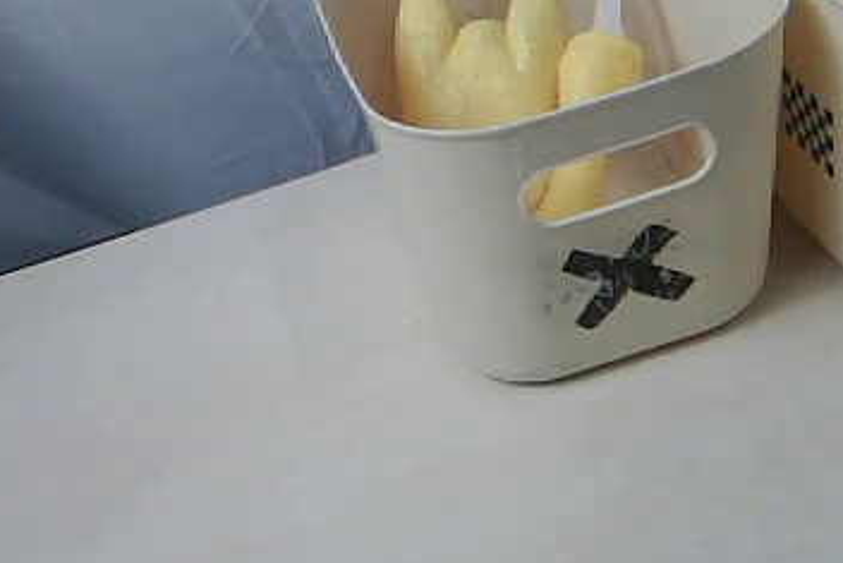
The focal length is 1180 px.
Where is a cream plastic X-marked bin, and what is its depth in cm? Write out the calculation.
Location: (530, 298)
Opposite edges: (381, 150), (774, 150)
Span in pixels = 774 − 381 = 393 px
Actual span ≈ 16.3 cm
Distance from the camera = focal length × actual span / span in pixels = 1180 × 16.3 / 393 = 48.9 cm
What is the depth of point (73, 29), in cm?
78.4
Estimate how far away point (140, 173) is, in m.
0.882
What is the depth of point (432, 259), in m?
0.511
